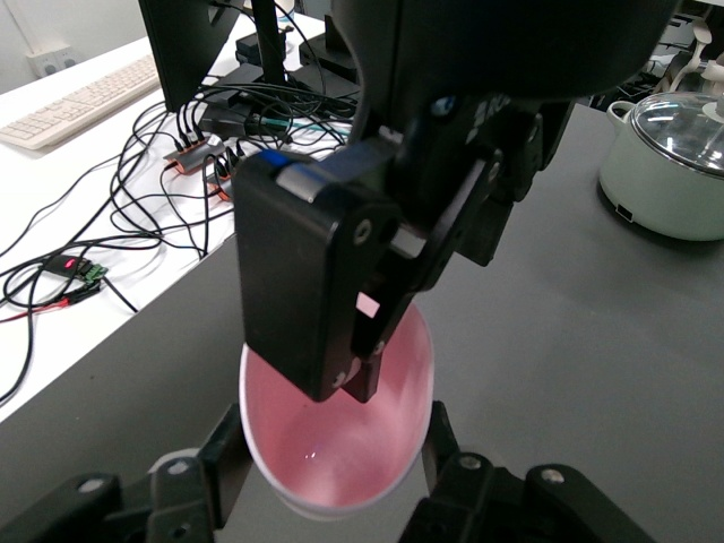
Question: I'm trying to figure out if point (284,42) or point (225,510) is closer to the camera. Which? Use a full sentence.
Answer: Comparing how far point (284,42) and point (225,510) are from the camera, the nearer is point (225,510).

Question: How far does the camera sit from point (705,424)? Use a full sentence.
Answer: Looking through the camera, point (705,424) is about 21in away.

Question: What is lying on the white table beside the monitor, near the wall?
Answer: A keyboard

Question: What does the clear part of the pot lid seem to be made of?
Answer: Clear glass

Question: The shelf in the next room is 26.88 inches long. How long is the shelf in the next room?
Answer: 26.88 inches

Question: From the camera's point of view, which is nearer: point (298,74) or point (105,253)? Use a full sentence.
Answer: When point (298,74) and point (105,253) are compared by distance to the camera, the closer is point (105,253).

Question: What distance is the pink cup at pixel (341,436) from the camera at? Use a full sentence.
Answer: From the lens, the pink cup at pixel (341,436) is about 8in away.

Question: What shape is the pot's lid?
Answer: The pot's lid is round.

